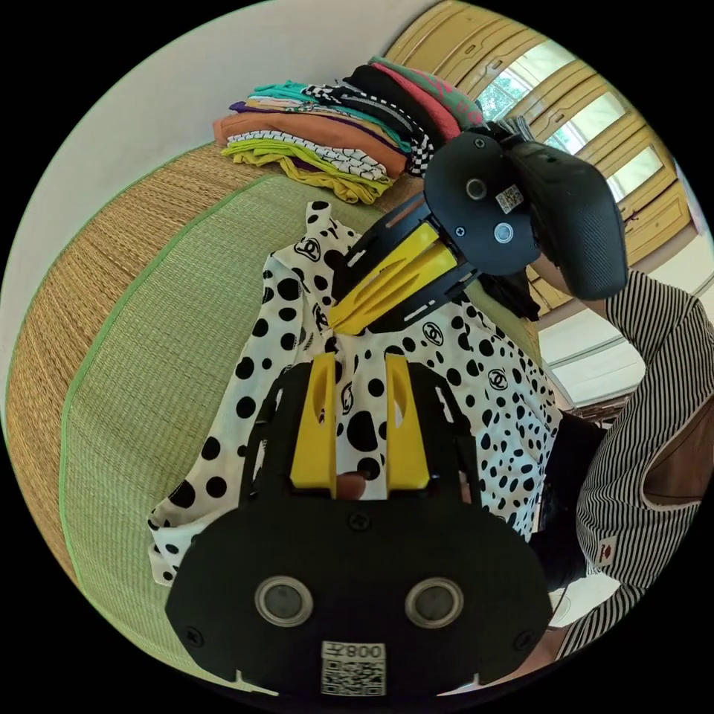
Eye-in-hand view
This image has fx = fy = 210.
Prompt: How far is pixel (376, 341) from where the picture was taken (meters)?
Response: 0.22 m

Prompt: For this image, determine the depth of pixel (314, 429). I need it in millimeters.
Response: 78 mm

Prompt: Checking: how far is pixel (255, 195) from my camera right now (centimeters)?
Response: 22 cm

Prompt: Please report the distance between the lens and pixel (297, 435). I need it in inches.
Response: 3 in

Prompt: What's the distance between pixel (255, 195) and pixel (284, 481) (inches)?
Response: 14 in

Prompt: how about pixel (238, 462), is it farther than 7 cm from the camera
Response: yes

